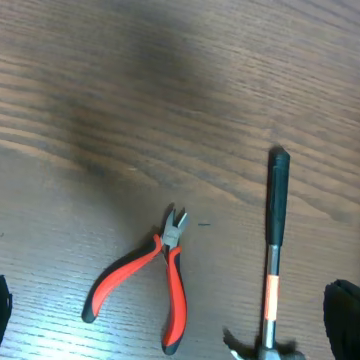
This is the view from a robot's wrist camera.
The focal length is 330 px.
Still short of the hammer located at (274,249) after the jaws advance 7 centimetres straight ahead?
Yes
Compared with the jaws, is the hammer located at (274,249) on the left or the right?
Right
